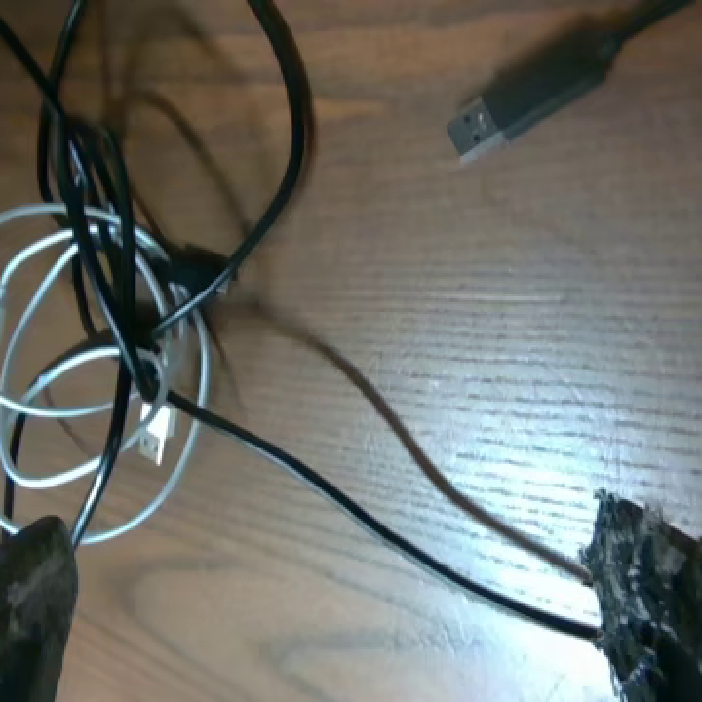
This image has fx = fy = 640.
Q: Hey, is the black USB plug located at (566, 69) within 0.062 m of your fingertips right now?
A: No
